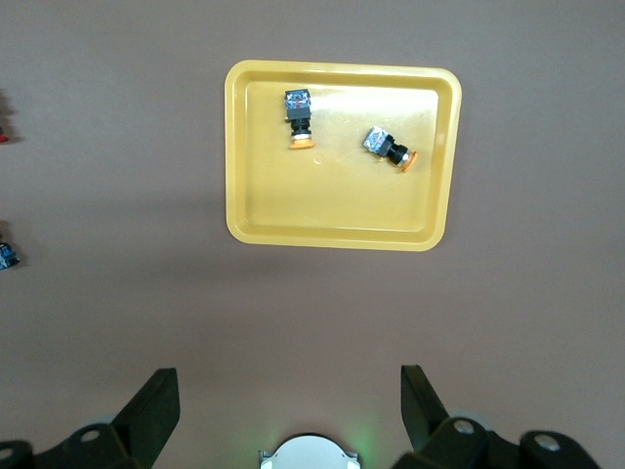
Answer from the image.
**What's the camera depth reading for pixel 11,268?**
~63.4 cm

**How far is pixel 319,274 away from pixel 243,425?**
~33.1 cm

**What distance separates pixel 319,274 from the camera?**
~62.0 cm

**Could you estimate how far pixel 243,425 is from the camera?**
~69.8 cm

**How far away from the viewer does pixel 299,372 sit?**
~66.7 cm

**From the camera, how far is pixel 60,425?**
~71.0 cm

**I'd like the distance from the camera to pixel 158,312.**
~64.6 cm

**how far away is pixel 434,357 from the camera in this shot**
~65.2 cm

